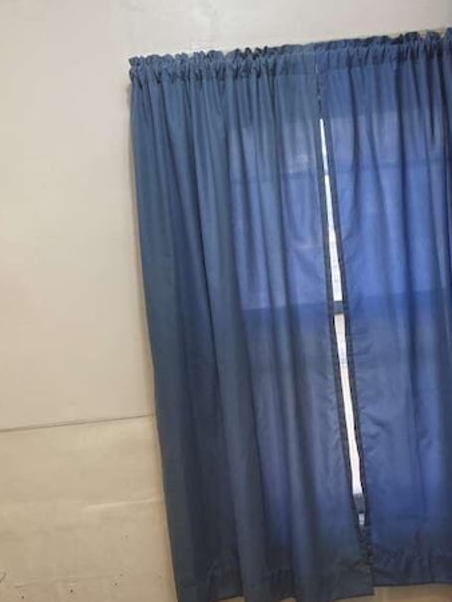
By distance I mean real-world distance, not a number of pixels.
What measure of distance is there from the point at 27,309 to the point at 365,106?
903 millimetres

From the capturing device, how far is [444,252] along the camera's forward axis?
69.7 inches

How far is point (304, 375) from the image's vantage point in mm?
1828

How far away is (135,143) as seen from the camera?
185 centimetres

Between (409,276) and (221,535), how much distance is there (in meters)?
0.75

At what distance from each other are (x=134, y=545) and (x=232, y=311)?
2.04 ft

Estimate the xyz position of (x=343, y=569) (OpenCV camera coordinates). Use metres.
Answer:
(0.27, 0.63, 1.82)

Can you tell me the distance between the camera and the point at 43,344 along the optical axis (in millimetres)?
1937

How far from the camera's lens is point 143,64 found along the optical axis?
73.0 inches

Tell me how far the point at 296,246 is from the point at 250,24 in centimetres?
51

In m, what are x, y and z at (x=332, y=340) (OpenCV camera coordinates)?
(0.24, 0.09, 1.83)

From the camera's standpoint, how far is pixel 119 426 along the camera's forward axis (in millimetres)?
1928

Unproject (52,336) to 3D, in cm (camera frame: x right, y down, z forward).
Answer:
(-40, 9, 194)

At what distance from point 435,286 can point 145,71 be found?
2.62 feet

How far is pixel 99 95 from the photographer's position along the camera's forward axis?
1.91 m

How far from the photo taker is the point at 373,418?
1815 mm

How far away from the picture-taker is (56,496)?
1.94 m

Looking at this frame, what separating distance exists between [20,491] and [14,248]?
0.58 m
